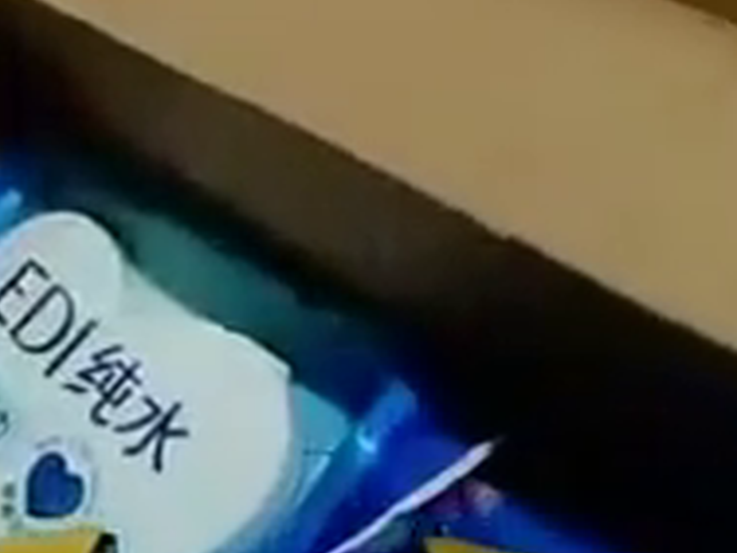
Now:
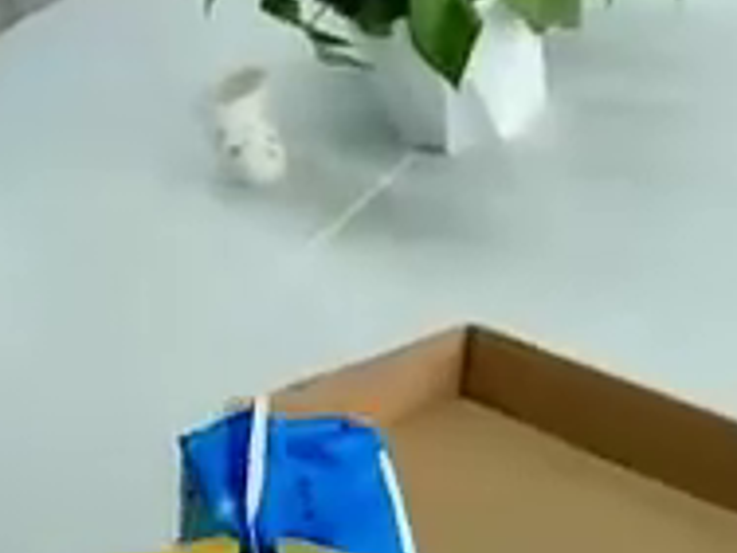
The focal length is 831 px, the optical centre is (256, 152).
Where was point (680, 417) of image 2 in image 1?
out of view
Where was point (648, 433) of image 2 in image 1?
out of view
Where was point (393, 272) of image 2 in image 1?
out of view
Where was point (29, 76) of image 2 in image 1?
out of view
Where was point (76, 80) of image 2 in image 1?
out of view
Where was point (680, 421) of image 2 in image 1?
out of view
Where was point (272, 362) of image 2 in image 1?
out of view
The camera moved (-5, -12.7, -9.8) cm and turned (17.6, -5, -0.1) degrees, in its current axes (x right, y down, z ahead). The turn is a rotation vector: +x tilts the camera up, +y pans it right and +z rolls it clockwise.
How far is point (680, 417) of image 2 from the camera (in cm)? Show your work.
In image 1: out of view, so can't triangulate
Depth by eye ≈ 31.1 cm
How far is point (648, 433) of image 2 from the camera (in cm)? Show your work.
In image 1: out of view, so can't triangulate
Depth by eye ≈ 32.2 cm
